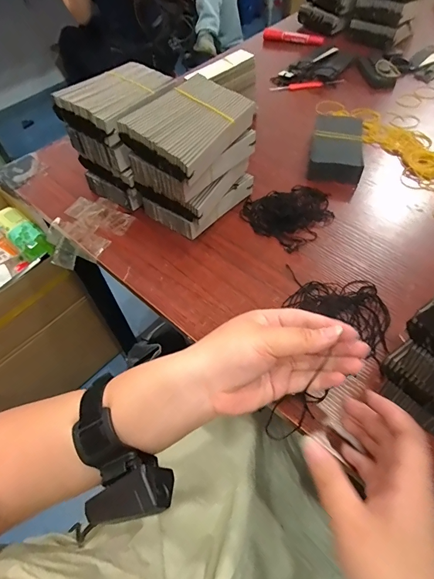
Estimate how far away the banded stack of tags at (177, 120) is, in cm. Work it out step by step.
Opposite edges: (118, 129), (254, 104)
Real span across the line of sight ~ 16.4 cm
Span in pixels = sqrt((254 - 118)**2 + (129 - 104)**2) = 138 px
Focal length ~ 360 px
Distance from the camera = focal length * real span / span in pixels = 360 * 16.4 / 138 = 42.8 cm
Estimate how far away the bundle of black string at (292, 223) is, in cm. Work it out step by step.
Opposite edges: (240, 216), (334, 216)
Real span across the line of sight ~ 13.1 cm
Span in pixels = 334 - 240 = 94 px
Distance from the camera = focal length * real span / span in pixels = 360 * 13.1 / 94 = 50.2 cm
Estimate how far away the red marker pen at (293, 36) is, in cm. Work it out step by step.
Opposite edges: (262, 33), (324, 40)
Real span across the line of sight ~ 14.1 cm
Span in pixels = sqrt((324 - 262)**2 + (40 - 33)**2) = 62 px
Distance from the camera = focal length * real span / span in pixels = 360 * 14.1 / 62 = 81.9 cm
